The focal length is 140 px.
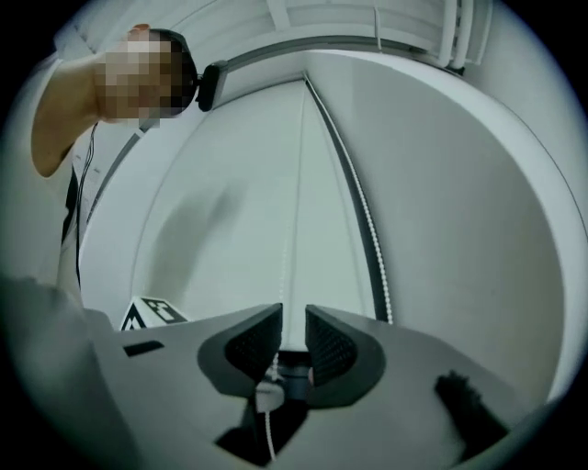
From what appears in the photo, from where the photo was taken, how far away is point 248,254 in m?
0.267

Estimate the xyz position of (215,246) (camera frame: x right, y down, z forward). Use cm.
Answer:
(-18.0, 2.6, 28.8)

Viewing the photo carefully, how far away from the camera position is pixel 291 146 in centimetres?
36.5

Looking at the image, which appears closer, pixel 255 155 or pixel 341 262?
pixel 341 262

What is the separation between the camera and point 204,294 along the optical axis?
9.94 inches

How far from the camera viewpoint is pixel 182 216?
35.3 centimetres

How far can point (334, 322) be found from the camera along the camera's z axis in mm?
69

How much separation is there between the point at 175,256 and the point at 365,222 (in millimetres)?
469

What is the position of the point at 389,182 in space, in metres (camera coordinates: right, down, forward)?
(0.140, -0.079, 0.176)

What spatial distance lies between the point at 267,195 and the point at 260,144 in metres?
0.230

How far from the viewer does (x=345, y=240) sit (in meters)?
0.245

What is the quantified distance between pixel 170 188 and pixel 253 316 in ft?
2.115

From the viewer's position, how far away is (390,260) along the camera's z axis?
202mm

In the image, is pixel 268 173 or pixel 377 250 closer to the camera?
pixel 377 250

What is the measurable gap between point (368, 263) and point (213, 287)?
0.307 metres

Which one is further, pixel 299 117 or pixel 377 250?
pixel 299 117

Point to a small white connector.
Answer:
[267, 394]

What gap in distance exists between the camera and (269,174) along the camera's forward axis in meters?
0.335
